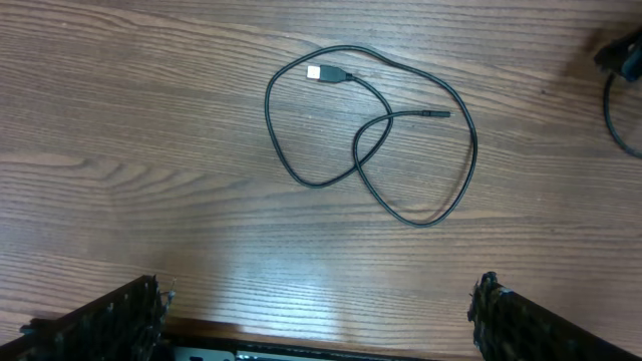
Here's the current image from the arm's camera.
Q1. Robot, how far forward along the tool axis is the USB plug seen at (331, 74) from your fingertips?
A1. 11.3 inches more.

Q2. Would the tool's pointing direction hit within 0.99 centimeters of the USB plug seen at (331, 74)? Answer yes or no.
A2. No.

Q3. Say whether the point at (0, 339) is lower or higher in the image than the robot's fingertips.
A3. In the image, the point at (0, 339) appears lower than the robot's fingertips.

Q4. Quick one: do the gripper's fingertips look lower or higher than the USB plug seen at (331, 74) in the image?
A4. In the image, the gripper's fingertips appear lower than the USB plug seen at (331, 74).

